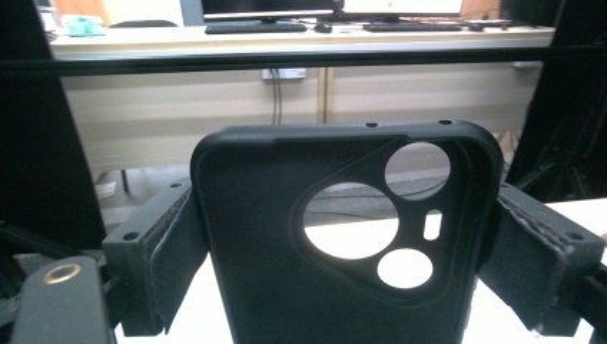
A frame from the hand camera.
**Question:** What distance is the point at <143, 55> from the camera at in centimeters? Roughly is fine. Say it as you would aloud.
**Answer:** Eighty-three centimetres.

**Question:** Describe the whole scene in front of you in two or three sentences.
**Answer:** My gripper's dark fingers are on either side of a black phone case with several openings for cameras. Behind it is a pale desk with keyboards, a mouse and the lower parts of monitors on top. A dark horizontal bar crosses the view in front of the desk, and cables hang below the desktop.

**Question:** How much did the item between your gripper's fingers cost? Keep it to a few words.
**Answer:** Can't tell from the photo.

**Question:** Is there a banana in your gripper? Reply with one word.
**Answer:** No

**Question:** Is the point at <139, 245> nearer than 3 centimetres to the camera or not? Write 1 for yes and 0 for no.
**Answer:** 0

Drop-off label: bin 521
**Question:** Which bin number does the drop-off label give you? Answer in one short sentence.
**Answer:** The label gives bin 521.

**Question:** i need the depth for the black phone case near <344, 237>
(Unit: centimeters) Roughly is fine. Say it as you would aloud.
**Answer:** Thirty-five centimetres.

